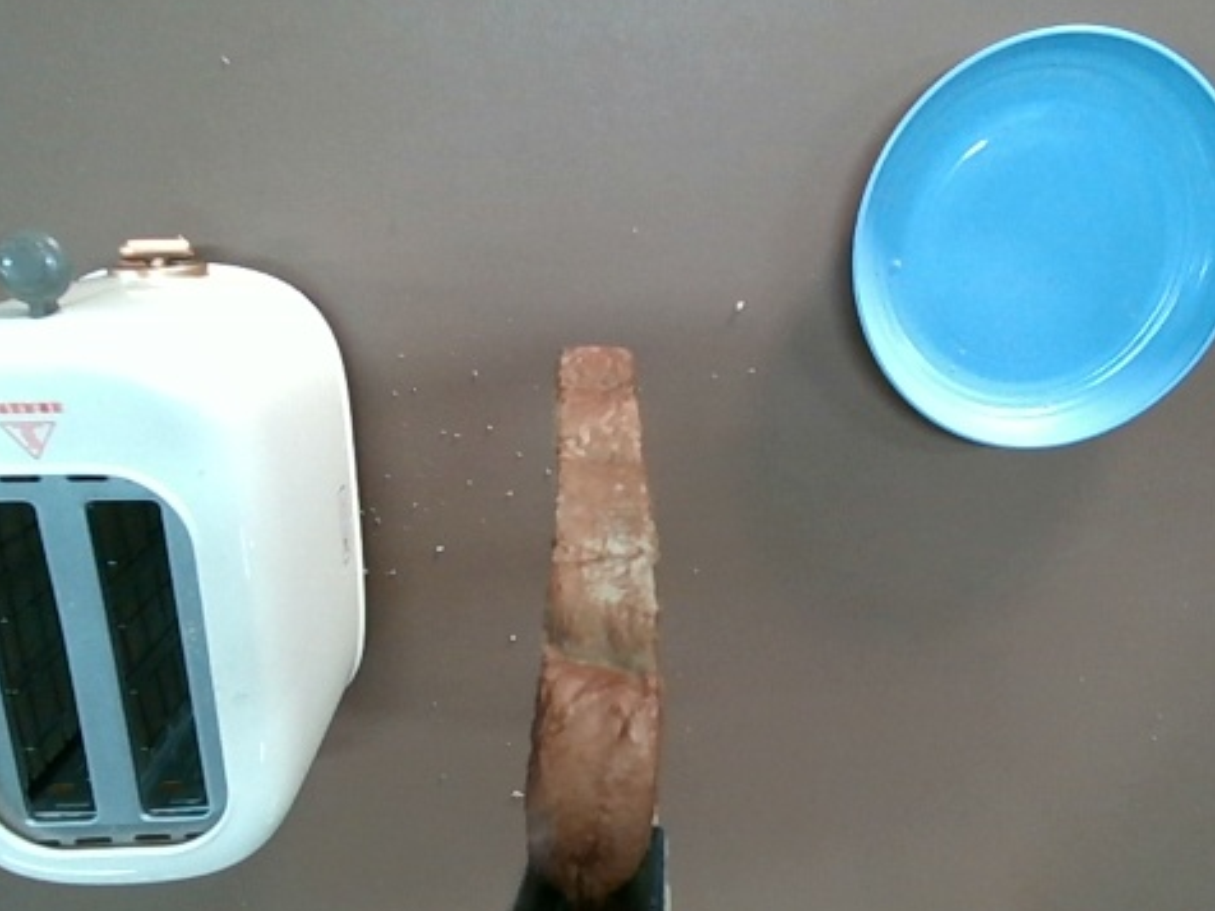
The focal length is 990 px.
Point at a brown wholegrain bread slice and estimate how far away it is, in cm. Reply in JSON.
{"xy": [593, 741], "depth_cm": 13.5}
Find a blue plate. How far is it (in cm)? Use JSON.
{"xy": [1060, 205], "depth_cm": 48.6}
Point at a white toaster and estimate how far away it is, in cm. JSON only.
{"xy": [113, 496], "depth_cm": 33.3}
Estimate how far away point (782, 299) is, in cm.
49.5
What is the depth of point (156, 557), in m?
0.366
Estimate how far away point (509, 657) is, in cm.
54.4
